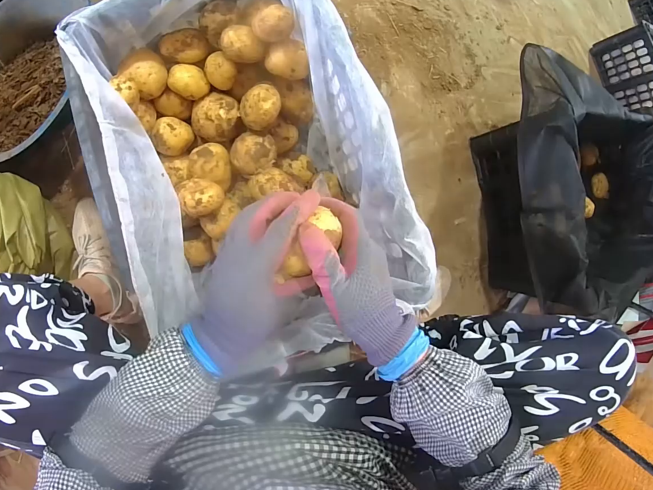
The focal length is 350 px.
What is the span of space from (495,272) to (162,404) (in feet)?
2.341

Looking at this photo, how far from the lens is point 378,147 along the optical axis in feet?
1.257

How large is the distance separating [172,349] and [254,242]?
116 millimetres

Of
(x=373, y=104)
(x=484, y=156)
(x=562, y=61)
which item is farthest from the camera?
(x=484, y=156)

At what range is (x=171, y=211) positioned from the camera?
41.9cm

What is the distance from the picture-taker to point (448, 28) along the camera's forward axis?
27.83 inches

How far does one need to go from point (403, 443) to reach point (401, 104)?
619 millimetres

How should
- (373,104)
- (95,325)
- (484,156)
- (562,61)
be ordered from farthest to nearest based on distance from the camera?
(484,156)
(562,61)
(373,104)
(95,325)

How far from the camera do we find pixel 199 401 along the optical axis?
0.894ft

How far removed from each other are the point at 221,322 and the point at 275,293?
0.060 meters

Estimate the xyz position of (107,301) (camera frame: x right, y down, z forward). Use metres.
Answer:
(-0.362, 0.093, 0.495)

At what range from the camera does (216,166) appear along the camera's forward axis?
51.1 centimetres

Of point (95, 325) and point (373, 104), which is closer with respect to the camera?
point (95, 325)

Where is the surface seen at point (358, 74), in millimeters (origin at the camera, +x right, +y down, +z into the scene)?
(43, -197, 372)

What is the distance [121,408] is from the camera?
23.0cm

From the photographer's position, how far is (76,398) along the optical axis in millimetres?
245

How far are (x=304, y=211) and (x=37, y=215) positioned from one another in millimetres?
500

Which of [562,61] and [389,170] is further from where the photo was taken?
[562,61]

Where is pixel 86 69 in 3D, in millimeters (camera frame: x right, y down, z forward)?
(-294, -231, 325)

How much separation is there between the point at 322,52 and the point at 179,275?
1.117 ft

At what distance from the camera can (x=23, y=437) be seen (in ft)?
0.631

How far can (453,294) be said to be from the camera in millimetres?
734

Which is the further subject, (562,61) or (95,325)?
(562,61)
